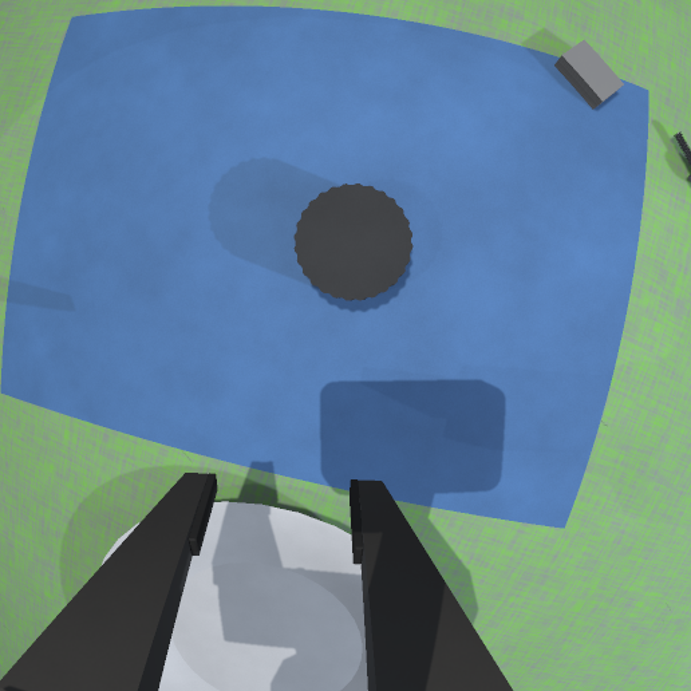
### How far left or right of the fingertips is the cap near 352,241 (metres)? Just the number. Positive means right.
+0.025

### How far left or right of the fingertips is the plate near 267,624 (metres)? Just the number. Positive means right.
-0.020

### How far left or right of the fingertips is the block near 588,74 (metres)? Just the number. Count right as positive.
+0.151

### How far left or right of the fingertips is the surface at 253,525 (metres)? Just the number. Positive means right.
-0.023

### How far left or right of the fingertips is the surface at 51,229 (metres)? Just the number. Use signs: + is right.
-0.152

